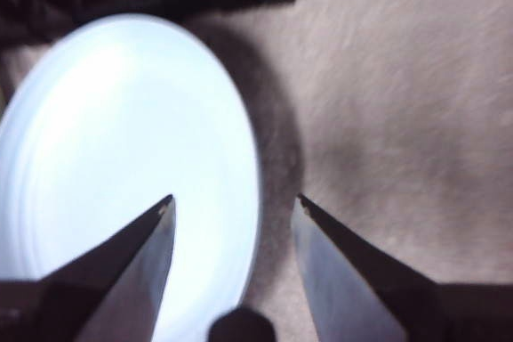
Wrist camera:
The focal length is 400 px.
Is the blue plate at (114, 173) right of the gripper or left of it?
Answer: left
How much does the wrist need to advance for the fingertips to be even with the blue plate at (114, 173)?
Answer: 4.1 inches
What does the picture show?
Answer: A blurry close-up of a gripper's two open fingers over a pale, round plate-like object on a brownish-grey surface.
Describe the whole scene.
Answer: A pale bluish-white, plate-like object fills the left side of the view, with a bright glare on it and a shadow along its right edge. It rests on a brownish-grey surface that is otherwise bare on the right. Two dark gripper fingers reach in from the bottom, one over the pale object and one over the surface beside it.
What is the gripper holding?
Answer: Nothing; its fingers are open.
